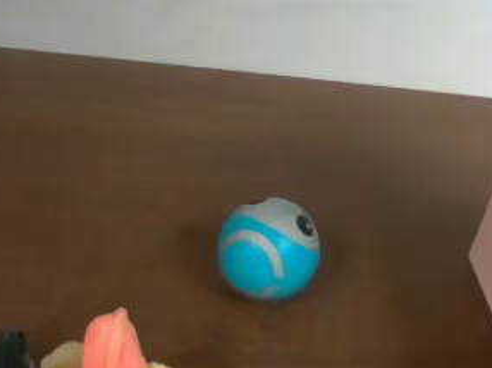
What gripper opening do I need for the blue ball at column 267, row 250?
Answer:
Around 5.5 centimetres across.
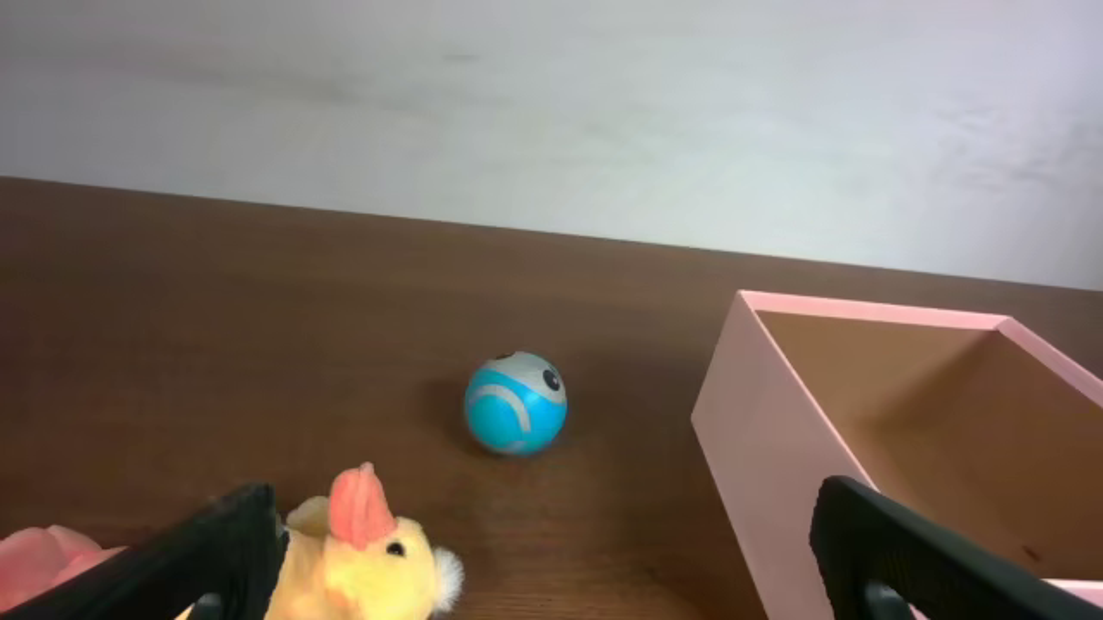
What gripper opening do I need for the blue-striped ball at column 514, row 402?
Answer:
Around 5.5 centimetres across.
